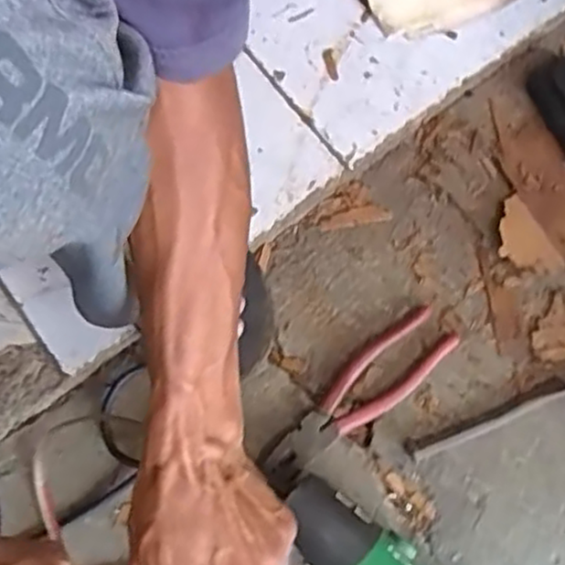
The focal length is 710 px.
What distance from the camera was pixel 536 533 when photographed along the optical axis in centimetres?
55.2

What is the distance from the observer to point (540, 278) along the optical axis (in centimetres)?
59.0

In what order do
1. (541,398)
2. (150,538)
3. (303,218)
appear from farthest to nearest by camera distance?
(303,218)
(541,398)
(150,538)

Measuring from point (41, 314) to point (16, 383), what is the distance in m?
0.061

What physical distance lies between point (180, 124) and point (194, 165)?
23 millimetres

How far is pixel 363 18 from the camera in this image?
64.9 centimetres

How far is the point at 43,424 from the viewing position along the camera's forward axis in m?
0.603

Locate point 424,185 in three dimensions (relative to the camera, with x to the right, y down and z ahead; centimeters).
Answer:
(12.7, -8.7, 62.9)

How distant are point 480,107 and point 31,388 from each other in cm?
46.6

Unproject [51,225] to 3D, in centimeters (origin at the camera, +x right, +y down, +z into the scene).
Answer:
(-7.3, -1.8, 22.6)

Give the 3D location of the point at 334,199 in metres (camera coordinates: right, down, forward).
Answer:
(0.046, -0.074, 0.629)

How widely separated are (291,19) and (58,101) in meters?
0.498

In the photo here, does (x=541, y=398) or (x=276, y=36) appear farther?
(x=276, y=36)

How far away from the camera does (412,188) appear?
63.1 cm

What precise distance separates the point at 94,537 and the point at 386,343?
0.277 m

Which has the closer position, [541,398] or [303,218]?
[541,398]

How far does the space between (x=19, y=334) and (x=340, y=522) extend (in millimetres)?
306

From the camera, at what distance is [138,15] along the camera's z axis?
0.872 ft

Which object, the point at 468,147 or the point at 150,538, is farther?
the point at 468,147

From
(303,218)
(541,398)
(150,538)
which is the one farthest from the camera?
(303,218)

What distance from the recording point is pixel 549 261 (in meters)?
0.592

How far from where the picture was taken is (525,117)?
0.641 metres

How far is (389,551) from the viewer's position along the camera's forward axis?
0.512 meters
